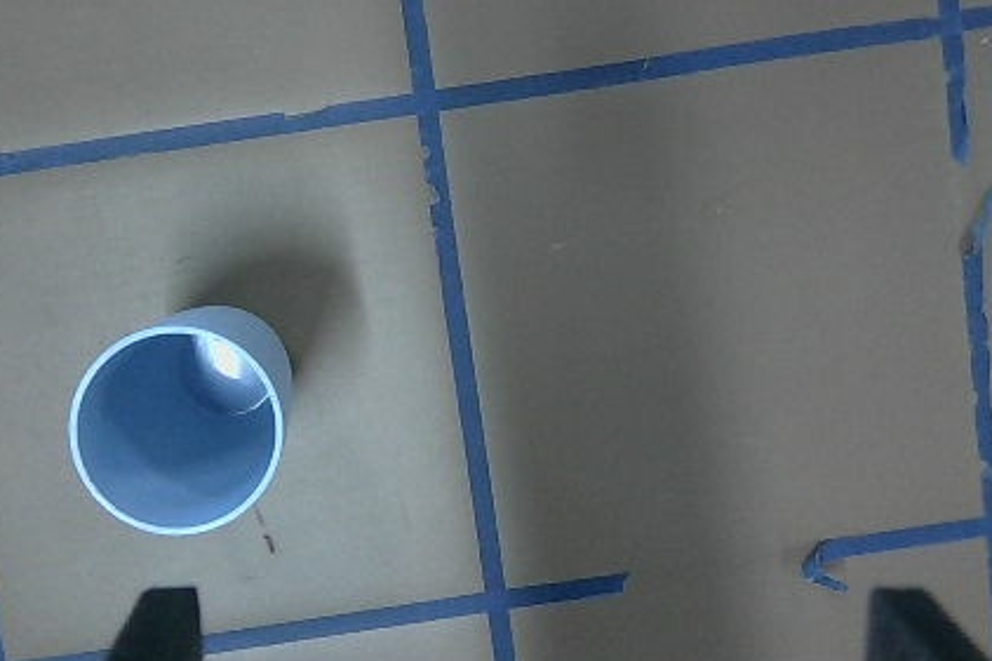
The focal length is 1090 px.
### left shift needed to align gripper with the cup at column 182, row 405? Format: JSON
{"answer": true}

### How far ahead of your fingertips is the cup at column 182, row 405, counting only the way the gripper faces? Report lengths in centimeters. Format: JSON
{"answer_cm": 33.6}

